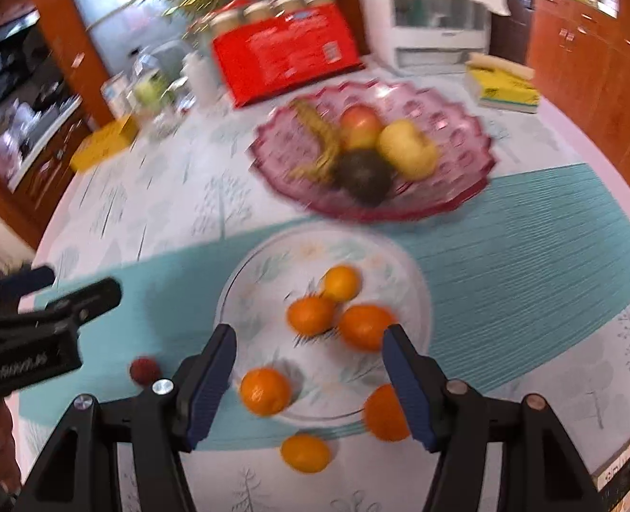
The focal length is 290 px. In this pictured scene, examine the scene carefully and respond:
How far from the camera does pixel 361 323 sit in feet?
0.69

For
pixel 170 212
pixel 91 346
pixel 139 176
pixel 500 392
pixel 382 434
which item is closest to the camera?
pixel 382 434

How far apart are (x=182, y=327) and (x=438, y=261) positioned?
0.27 metres

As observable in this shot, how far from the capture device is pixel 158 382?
7.6 cm

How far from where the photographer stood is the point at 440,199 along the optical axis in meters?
0.26

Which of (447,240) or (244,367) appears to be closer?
(244,367)

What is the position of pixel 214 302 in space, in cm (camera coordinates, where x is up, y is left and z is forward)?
(-4.8, 10.3, 28.3)

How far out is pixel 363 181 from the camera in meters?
0.28

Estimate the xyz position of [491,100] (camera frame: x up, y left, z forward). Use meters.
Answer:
(0.278, -0.320, 0.396)

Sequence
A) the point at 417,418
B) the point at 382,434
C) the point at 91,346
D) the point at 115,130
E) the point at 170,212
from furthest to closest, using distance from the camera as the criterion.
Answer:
the point at 115,130
the point at 170,212
the point at 91,346
the point at 382,434
the point at 417,418

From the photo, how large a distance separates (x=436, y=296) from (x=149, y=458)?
0.833 feet

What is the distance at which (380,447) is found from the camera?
0.619 feet

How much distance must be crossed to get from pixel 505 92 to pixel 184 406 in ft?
1.94

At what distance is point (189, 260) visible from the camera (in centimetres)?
31.8

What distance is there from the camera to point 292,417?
212 millimetres

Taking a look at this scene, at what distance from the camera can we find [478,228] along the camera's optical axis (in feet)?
0.93

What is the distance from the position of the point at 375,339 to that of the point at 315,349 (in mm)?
60

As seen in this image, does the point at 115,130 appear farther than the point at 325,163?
Yes

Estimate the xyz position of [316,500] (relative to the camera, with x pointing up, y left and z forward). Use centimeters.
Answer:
(-19.3, -0.3, 16.9)

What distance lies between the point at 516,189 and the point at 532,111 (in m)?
0.26

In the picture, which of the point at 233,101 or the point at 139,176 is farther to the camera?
the point at 233,101

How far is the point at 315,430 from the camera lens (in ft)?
0.67

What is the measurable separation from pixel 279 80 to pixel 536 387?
1.968 feet
